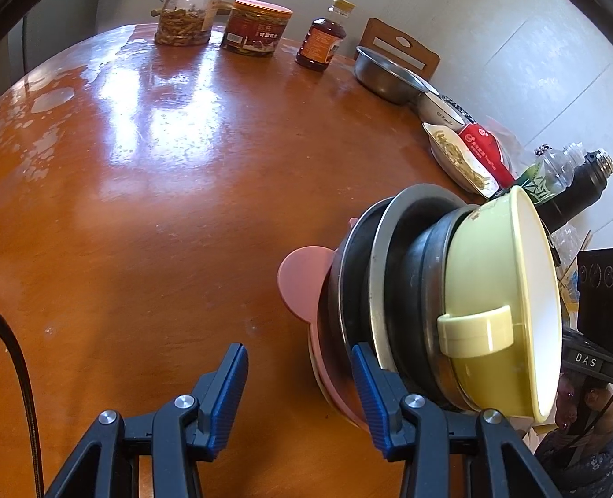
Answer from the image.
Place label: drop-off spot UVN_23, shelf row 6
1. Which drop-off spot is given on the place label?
UVN_23
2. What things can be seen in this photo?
table, stacked bowls, jars, bottles, metal basin, gripper
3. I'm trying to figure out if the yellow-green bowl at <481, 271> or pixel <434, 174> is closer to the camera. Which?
The yellow-green bowl at <481, 271>
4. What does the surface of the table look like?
It is glossy reddish-brown with bright reflections of light on it.
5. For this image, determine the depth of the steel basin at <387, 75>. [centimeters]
40.7 centimetres
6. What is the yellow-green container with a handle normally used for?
holding food or liquid
